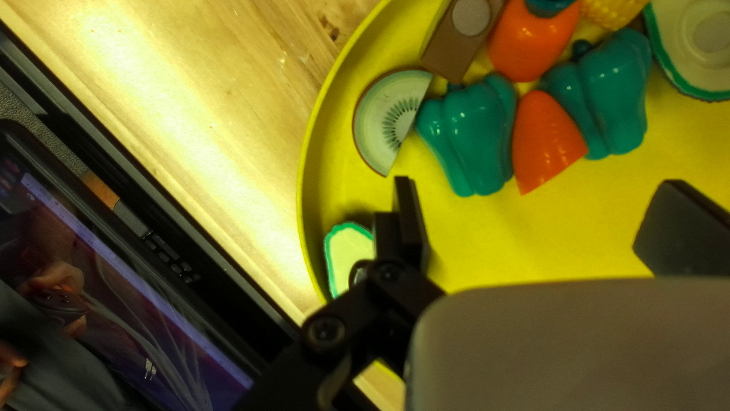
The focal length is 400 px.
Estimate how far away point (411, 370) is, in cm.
7.0
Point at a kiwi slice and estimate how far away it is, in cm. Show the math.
Pixel: (384, 118)
Opposite edges: (363, 159), (406, 70)
Apparent span = √((406 − 363)² + (159 − 70)²) = 99 px
Actual span ≈ 4.3 cm
Depth = focal length × actual span ÷ apparent span = 400 × 4.3 ÷ 99 = 17.4 cm
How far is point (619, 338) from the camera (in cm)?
6.7
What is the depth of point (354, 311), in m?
0.098
